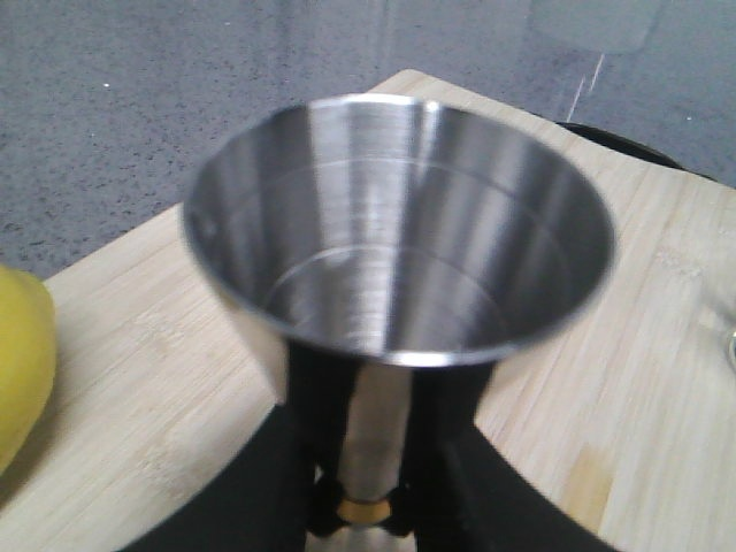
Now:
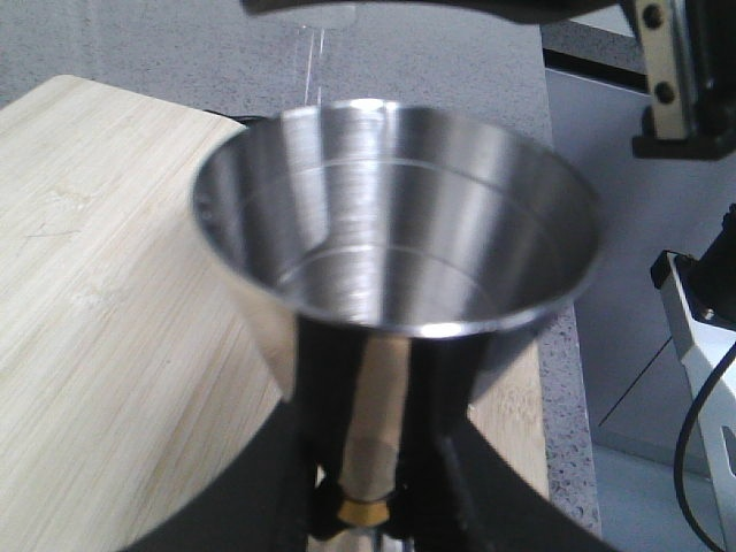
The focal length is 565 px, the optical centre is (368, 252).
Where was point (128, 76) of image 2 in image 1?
[452, 78]
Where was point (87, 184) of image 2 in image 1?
hidden
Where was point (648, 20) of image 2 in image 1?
out of view
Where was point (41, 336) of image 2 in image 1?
hidden
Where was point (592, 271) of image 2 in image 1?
on the gripper
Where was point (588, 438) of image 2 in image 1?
out of view
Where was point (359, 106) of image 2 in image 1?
moved
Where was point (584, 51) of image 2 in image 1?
out of view
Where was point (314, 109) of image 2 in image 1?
moved
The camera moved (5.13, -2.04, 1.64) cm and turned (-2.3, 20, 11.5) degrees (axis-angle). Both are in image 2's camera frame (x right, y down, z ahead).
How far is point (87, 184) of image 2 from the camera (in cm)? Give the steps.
Match in image 1: hidden, so can't triangulate
Depth ≈ 26.2 cm
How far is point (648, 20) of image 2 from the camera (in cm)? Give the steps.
Match in image 1: out of view, so can't triangulate
Depth ≈ 11.1 cm
